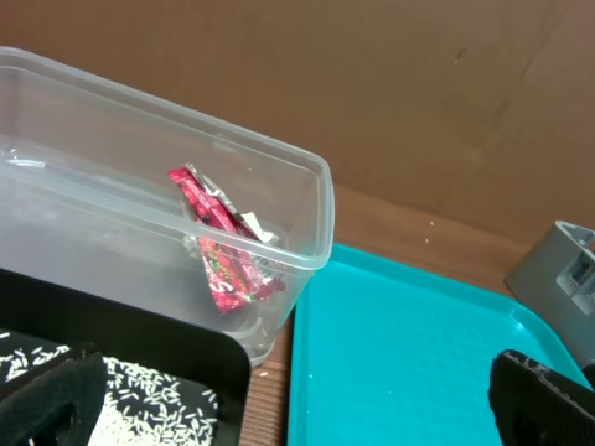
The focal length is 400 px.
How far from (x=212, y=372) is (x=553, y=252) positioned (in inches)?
17.35

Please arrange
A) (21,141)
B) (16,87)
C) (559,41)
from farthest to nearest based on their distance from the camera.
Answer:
(559,41), (21,141), (16,87)

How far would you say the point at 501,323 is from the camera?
45.0 cm

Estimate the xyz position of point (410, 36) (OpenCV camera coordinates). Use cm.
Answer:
(14.9, -24.4, 52.5)

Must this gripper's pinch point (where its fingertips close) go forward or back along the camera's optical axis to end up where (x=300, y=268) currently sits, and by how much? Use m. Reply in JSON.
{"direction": "forward", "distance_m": 0.143}

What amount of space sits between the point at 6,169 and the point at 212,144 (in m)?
0.191

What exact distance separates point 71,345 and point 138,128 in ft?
0.696

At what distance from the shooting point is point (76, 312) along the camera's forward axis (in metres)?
0.244

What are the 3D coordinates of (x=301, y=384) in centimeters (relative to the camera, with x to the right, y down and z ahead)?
(0.3, 11.5, 28.6)

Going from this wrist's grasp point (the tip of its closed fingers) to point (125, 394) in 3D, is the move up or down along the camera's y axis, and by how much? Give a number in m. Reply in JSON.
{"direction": "down", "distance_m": 0.069}

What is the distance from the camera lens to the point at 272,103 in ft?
1.877

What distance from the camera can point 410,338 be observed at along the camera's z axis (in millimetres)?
377

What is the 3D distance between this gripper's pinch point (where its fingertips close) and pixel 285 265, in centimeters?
14.3

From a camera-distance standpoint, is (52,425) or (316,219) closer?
(52,425)

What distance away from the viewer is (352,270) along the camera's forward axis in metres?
0.439

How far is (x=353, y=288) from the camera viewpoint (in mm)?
414

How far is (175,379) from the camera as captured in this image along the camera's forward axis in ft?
0.855

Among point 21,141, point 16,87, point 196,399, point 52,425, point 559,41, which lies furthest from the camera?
point 559,41

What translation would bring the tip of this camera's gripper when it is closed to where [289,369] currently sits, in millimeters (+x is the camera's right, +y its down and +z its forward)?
(-6, 76, 207)

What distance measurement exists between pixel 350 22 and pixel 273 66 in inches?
4.49

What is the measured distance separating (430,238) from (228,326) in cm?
39.4

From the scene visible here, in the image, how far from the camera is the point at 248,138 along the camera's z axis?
1.257 feet

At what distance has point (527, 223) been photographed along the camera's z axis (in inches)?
26.61

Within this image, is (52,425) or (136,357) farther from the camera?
(136,357)

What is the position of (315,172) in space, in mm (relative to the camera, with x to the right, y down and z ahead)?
(17, -47, 381)

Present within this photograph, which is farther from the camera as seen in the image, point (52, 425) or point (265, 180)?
point (265, 180)

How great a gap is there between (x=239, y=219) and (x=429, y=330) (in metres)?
0.218
